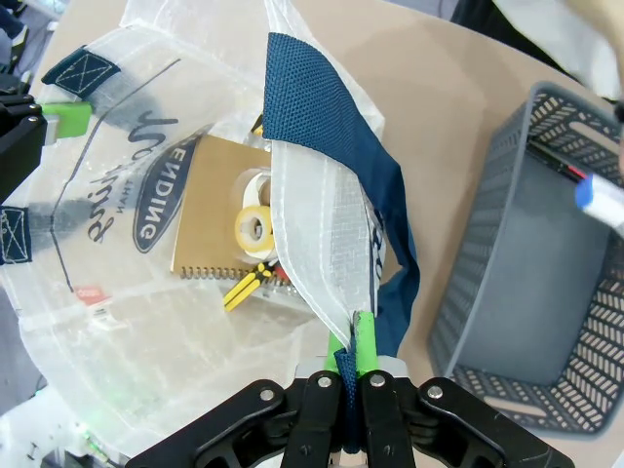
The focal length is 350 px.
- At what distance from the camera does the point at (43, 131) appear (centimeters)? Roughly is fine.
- Approx. 14 centimeters
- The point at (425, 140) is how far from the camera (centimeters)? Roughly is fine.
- Approx. 38 centimeters
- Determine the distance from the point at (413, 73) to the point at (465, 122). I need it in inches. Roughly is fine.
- Approx. 3 inches
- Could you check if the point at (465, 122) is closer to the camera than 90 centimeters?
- Yep
